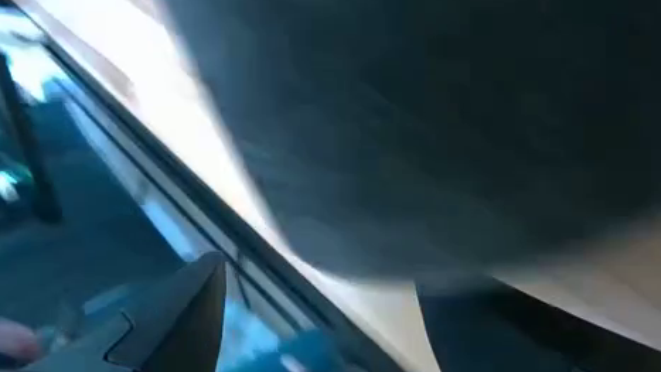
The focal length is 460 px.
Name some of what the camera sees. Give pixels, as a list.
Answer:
- blurred hat [474,86]

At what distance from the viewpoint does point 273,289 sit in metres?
0.19

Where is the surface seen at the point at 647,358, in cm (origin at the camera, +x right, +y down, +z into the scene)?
(4.2, 2.3, 6.4)

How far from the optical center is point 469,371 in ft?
0.28

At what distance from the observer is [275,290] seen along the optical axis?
0.609ft

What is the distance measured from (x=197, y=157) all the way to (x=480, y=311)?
146mm

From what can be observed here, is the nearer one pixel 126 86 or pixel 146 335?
pixel 146 335

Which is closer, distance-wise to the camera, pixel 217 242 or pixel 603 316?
pixel 603 316

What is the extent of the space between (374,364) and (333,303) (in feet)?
0.08

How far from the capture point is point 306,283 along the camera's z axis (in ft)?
0.56

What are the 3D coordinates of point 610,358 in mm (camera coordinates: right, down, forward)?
(37, 23, 63)

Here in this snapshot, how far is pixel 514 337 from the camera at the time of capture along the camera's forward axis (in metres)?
0.07

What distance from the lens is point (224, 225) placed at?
0.660 ft

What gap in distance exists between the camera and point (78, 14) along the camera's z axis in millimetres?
231

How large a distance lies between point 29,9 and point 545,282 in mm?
336

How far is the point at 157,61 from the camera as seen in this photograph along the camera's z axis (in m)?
0.19

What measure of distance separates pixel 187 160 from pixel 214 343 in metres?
0.13

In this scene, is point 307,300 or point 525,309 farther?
point 307,300
